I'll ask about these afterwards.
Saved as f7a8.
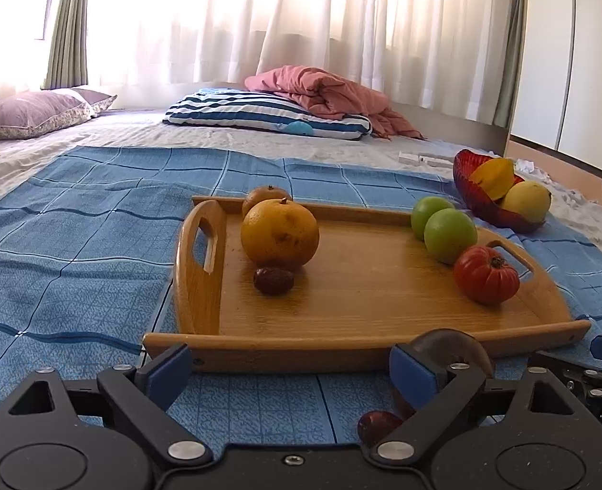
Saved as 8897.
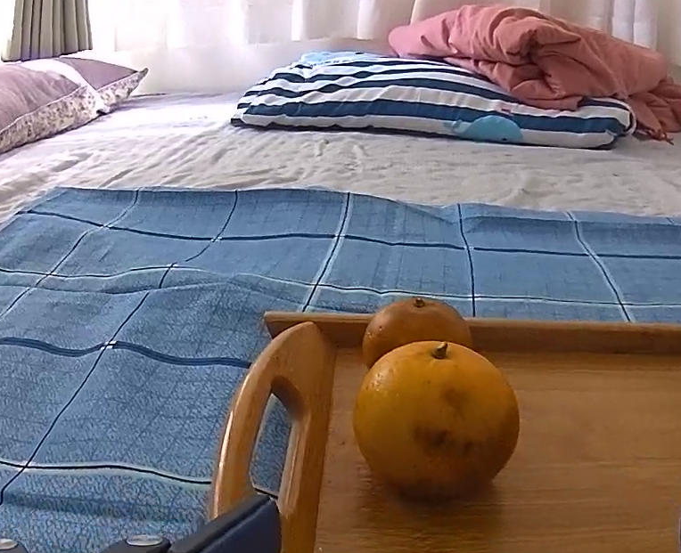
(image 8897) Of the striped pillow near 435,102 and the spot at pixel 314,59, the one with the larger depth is the spot at pixel 314,59.
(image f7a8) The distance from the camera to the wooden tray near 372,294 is 12 in.
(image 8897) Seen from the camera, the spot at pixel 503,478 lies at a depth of 11 in.
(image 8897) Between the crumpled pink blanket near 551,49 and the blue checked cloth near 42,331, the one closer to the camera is the blue checked cloth.
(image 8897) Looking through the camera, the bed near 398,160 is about 36 in away.
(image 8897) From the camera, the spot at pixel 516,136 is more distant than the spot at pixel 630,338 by 28 in.
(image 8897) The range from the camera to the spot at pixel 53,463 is 12 in.
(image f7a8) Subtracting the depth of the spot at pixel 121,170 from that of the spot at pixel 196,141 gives 14 in.
